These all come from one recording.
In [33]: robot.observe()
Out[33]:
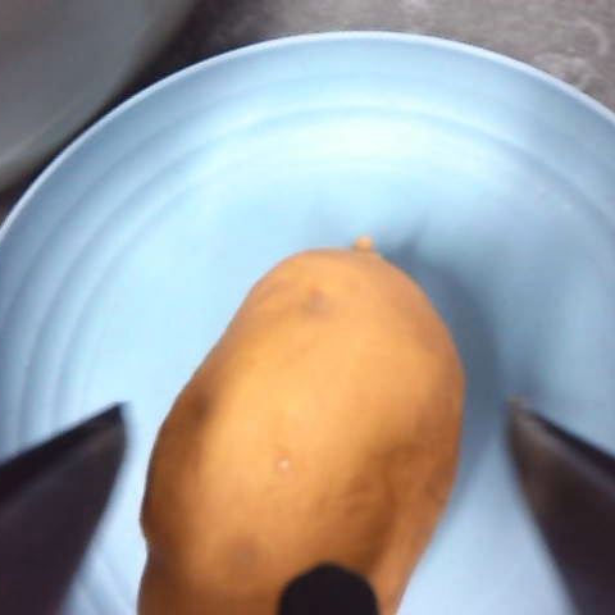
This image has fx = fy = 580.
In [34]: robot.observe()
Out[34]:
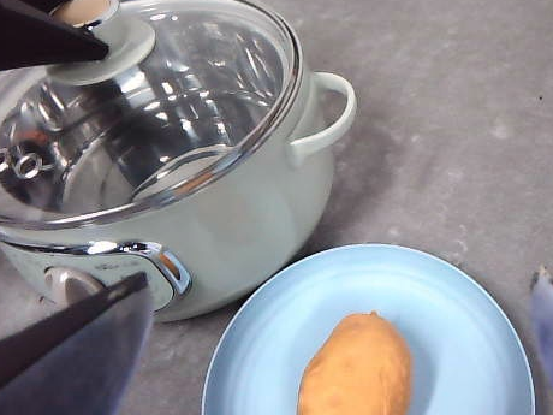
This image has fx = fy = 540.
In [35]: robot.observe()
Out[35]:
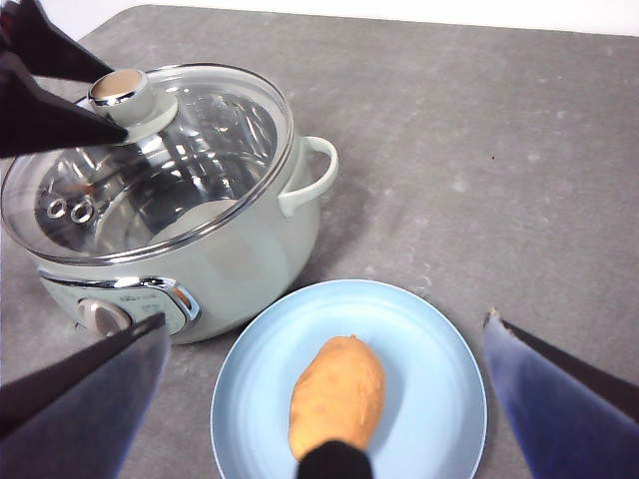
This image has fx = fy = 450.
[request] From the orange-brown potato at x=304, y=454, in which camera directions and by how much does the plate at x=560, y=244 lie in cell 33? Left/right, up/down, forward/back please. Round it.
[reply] 7 cm to the right, 4 cm up and 5 cm forward
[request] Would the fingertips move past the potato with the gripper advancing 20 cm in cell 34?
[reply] yes
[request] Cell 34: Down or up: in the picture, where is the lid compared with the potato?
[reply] up
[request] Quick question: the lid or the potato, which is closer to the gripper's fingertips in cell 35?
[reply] the potato
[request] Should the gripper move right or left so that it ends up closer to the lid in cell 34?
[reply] left
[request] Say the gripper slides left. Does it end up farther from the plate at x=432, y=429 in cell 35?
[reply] yes
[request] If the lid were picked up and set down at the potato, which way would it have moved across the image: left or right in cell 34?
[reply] right
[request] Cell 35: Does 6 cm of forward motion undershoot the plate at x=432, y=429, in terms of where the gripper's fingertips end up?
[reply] yes
